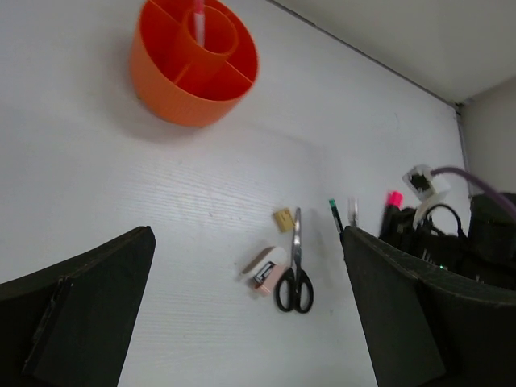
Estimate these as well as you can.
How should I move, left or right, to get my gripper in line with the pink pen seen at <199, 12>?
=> left
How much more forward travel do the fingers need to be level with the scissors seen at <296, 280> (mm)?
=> 113 mm
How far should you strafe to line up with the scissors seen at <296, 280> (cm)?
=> 5.8 cm right
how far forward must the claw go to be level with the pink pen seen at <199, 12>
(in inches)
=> 11.3 in
